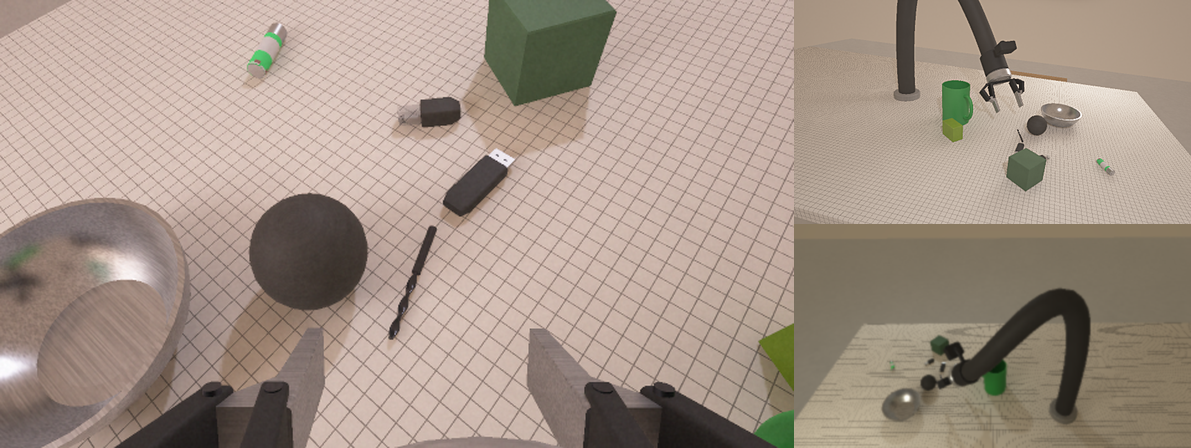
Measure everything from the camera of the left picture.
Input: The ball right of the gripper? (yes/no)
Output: no
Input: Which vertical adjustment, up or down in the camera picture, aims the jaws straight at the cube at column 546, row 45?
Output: up
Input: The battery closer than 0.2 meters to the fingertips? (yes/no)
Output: no
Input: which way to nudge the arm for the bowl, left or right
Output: left
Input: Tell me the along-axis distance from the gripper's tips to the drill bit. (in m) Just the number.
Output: 0.079
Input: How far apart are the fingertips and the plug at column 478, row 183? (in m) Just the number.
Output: 0.127
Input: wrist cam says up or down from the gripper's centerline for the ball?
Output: up
